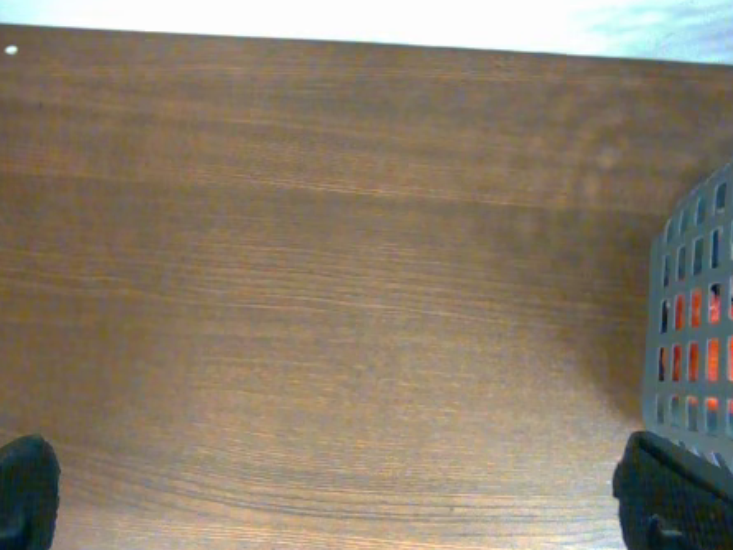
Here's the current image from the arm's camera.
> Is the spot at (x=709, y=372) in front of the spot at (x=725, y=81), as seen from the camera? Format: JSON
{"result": true}
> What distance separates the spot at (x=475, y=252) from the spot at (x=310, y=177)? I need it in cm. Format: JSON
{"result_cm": 15.8}
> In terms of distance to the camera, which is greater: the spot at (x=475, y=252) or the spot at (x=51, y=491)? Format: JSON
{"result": "spot at (x=475, y=252)"}
